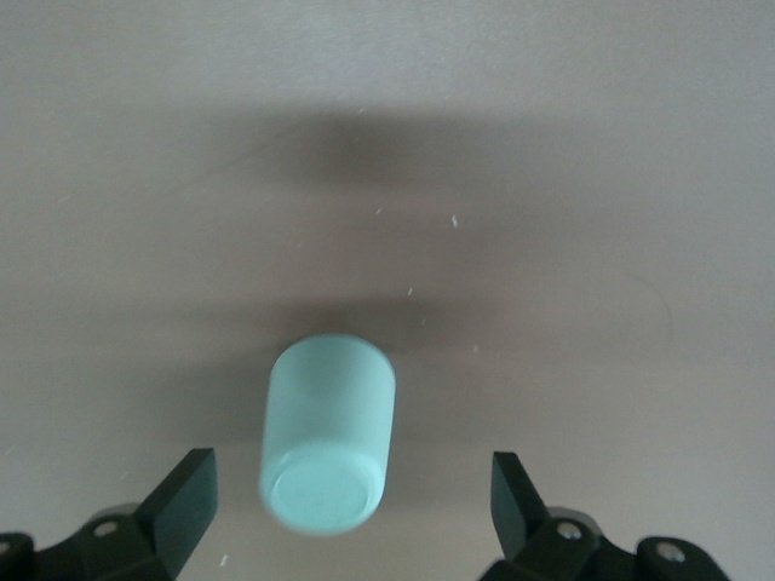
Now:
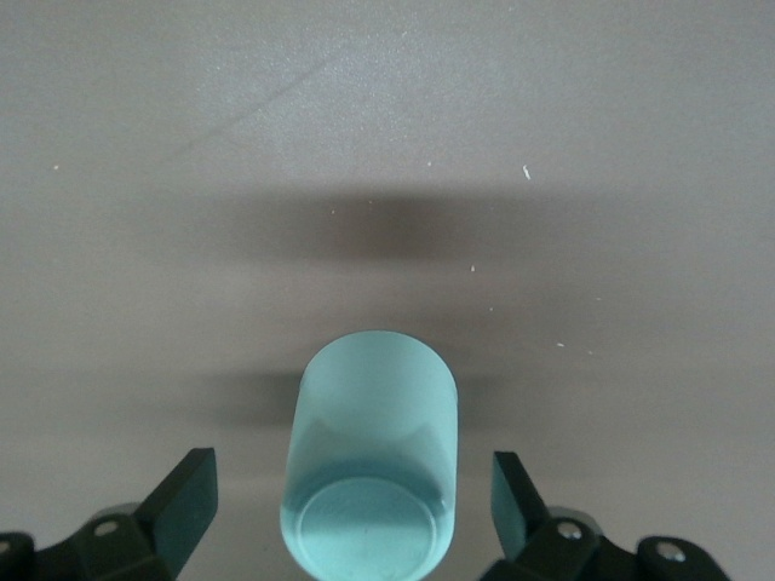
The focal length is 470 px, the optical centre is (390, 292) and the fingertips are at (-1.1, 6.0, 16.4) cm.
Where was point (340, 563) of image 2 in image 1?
[305, 511]
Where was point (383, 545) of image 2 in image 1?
[334, 500]
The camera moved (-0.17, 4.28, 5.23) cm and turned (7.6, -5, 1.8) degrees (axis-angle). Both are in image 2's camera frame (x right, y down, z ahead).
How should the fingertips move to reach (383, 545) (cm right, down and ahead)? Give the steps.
Match in image 1: (334, 500)
Lens distortion: small
Without the rotation = (334, 500) rotated by (-7.6, 5, -1.8) degrees = (381, 579)
Disparity in y = 579 - 545 = 34 px
Pixels from centre = 579 - 292 = 287 px
Depth = (focal length * move down - pixels from centre * move ahead) / disparity = (470 * 4.28 - 287 * 5.23) / 34 = (2011.6 - 1501.01) / 34 = 510.59 / 34 = 15.0 cm
Right of the camera = (x - centre x) * depth / focal length = (383 - 390) * 15.0 / 470 = -0.2 cm
Down from the camera = (y - centre y) * depth / focal length = (545 - 292) * 15.0 / 470 = 8.1 cm
From the fingertips = (right, down, depth) - fingertips = (-0.2, 8.1, 15.0) - (-1.1, 6.0, 16.4) = (0.9, 2.1, -1.4) cm
Between the fingers? no
